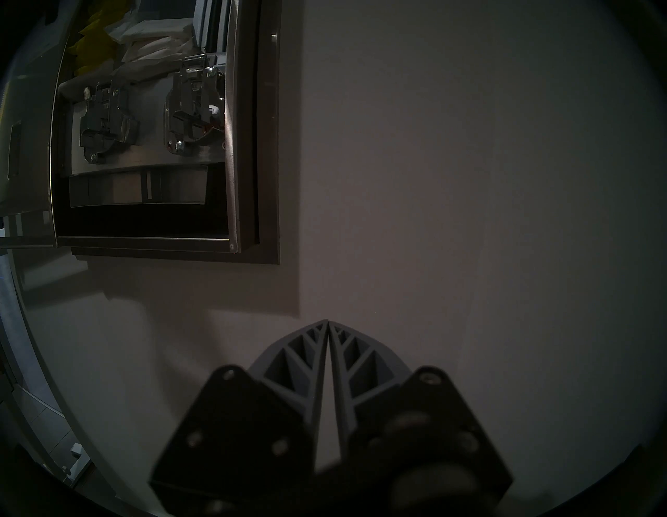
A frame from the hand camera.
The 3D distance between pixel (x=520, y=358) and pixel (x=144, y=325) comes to 55.8 centimetres.
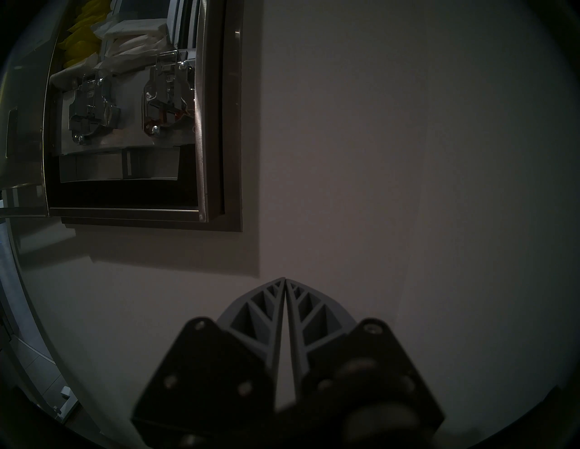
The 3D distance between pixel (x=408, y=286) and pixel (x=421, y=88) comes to 28.3 centimetres.
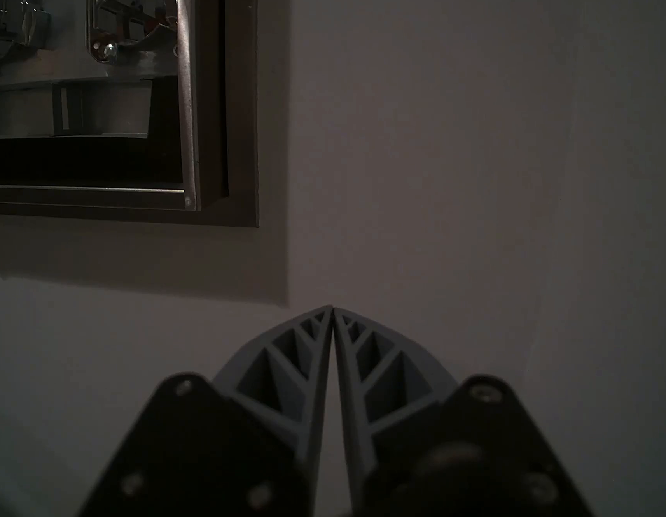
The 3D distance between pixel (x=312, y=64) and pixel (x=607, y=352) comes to 37.0 centimetres.
